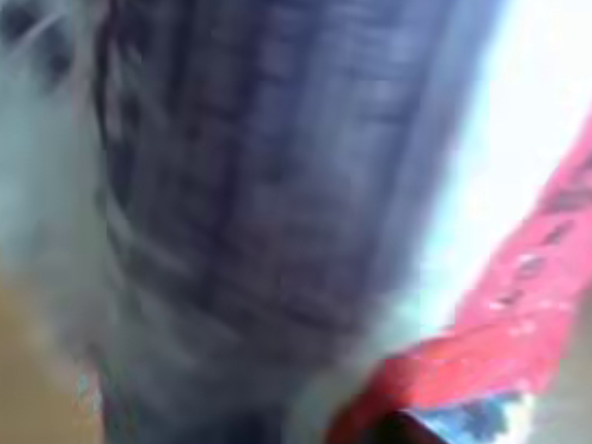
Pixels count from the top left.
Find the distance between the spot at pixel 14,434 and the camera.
approx. 190 mm
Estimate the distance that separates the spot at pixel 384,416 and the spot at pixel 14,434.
approx. 139 mm
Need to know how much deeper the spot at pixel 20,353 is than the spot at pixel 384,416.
approx. 92 mm
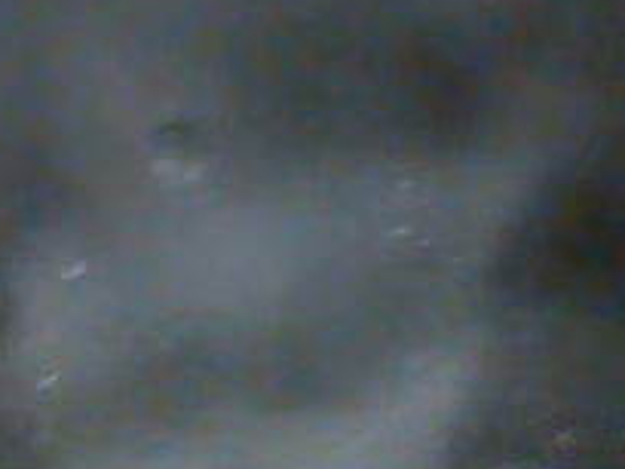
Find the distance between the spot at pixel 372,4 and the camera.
approx. 109 mm
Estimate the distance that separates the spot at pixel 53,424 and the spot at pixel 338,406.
approx. 34 mm
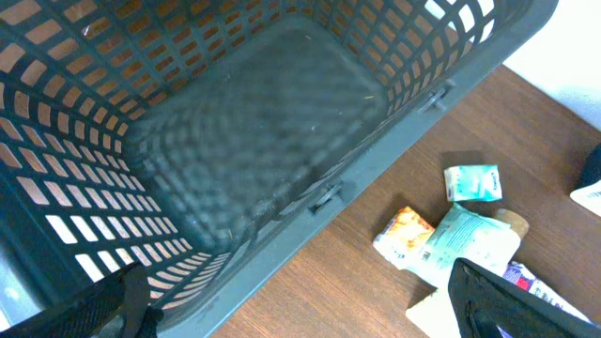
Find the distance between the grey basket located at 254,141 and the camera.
approx. 420 mm
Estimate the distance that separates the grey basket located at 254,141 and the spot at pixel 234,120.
approx. 40 mm
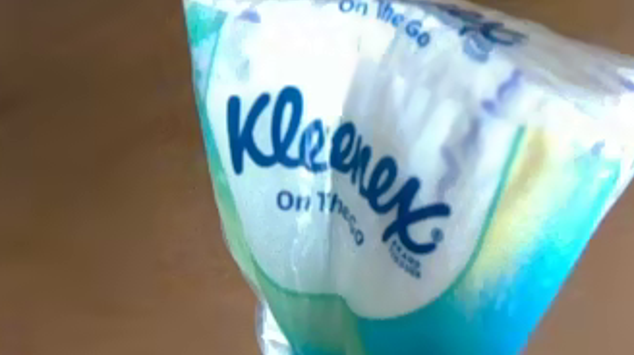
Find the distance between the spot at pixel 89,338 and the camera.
approx. 202 mm
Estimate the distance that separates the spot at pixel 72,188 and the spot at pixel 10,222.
approx. 25 mm
